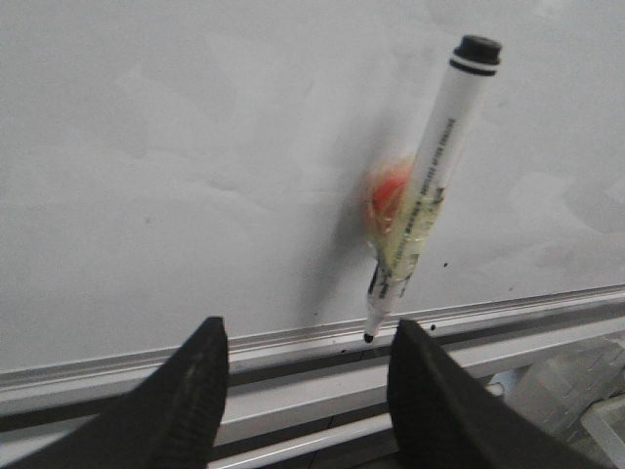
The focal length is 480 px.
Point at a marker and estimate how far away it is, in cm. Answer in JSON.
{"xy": [474, 61], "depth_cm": 15.3}
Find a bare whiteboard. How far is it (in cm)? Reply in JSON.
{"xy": [189, 144], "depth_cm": 15.9}
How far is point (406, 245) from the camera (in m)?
0.185
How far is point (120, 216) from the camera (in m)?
0.166
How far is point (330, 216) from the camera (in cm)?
20.4
